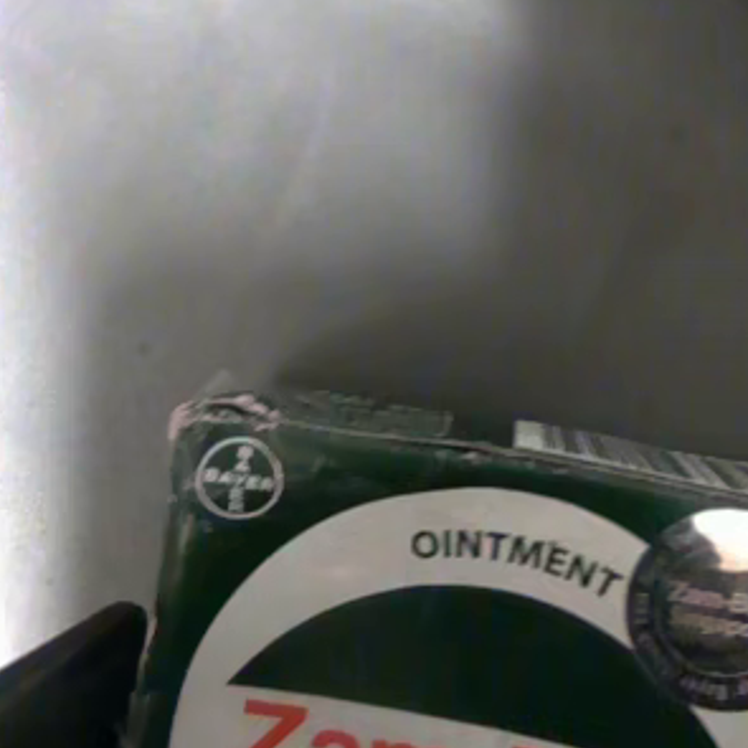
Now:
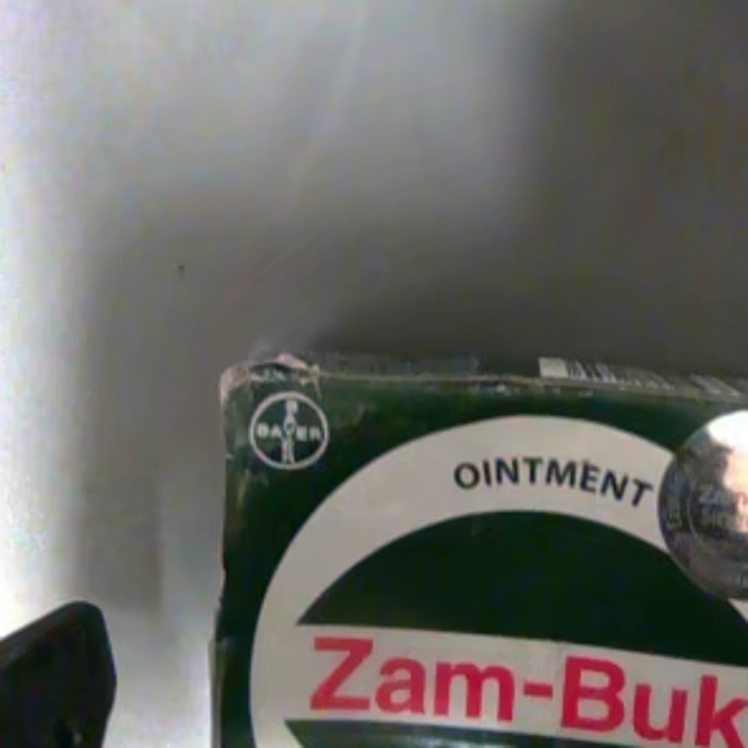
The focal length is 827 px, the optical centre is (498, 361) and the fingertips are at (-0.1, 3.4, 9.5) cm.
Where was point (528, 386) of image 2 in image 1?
[500, 456]
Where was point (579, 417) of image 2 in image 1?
[551, 495]
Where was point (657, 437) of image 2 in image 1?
[633, 525]
